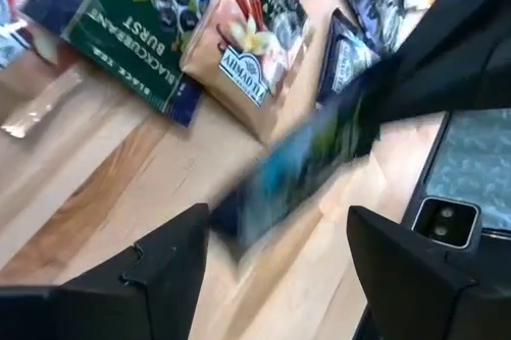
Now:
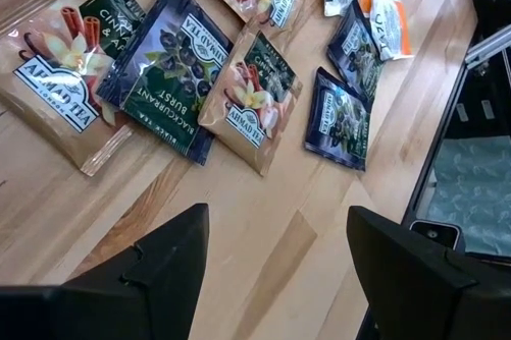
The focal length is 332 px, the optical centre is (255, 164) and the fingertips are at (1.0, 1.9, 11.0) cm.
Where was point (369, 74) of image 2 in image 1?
[390, 25]
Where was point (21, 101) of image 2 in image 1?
out of view
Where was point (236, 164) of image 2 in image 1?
[230, 127]
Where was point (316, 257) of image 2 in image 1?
[320, 241]
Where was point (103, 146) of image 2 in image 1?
[39, 93]
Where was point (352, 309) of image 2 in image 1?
[354, 299]
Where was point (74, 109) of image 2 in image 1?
out of view
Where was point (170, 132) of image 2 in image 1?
[140, 79]
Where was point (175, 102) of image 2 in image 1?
[148, 36]
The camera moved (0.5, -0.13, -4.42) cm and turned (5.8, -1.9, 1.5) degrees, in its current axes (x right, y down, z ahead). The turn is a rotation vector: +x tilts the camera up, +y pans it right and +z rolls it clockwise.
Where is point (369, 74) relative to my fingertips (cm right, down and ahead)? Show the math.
Match in image 1: (390, 25)
Lens distortion: small
Without the rotation = (390, 25) rotated by (-5.8, 1.9, -1.5) degrees = (395, 58)
Disparity in x = 395 - 369 = 26 px
Pixels from centre = 395 - 255 = 140 px
Depth = (focal length * move right - pixels from centre * move ahead) / disparity = (332 * 0.5 - 140 * (-4.42)) / 26 = (166 - (-618.8)) / 26 = 784.8 / 26 = 30.2 cm
Right of the camera = (x - centre x) * depth / focal length = (369 - 255) * 30.2 / 332 = 10.4 cm
Down from the camera = (y - centre y) * depth / focal length = (74 - 164) * 30.2 / 332 = -8.2 cm
Offset = (right, down, depth) - fingertips = (10.4, -8.2, 30.2) - (1.0, 1.9, 11.0) = (9.4, -10.1, 19.2) cm
Between the fingers? no
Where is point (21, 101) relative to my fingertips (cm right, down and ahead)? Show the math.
Match in image 1: out of view, so can't triangulate
Depth by eye: about 13.0 cm
Right of the camera = (x - centre x) * depth / focal length = (21 - 255) * 13.0 / 332 = -9.2 cm
Down from the camera = (y - centre y) * depth / focal length = (101 - 164) * 13.0 / 332 = -2.5 cm
Offset = (right, down, depth) - fingertips = (-9.2, -2.5, 13.0) - (1.0, 1.9, 11.0) = (-10.2, -4.4, 2.0) cm
Between the fingers? no
